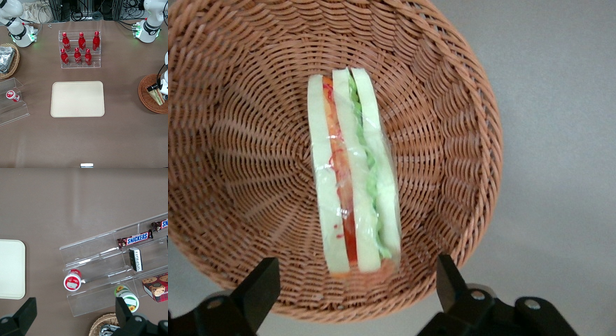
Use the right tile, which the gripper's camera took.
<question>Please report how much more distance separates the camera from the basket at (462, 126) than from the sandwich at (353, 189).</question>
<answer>5.4 cm</answer>
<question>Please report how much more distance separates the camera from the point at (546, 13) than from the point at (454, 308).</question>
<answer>12.6 cm</answer>
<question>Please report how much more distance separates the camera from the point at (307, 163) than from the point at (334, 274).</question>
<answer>10.4 cm</answer>
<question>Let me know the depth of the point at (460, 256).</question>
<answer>22.5 cm</answer>
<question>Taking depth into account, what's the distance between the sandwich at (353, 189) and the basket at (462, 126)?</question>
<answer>10.5 cm</answer>
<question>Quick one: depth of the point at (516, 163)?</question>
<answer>26.0 cm</answer>
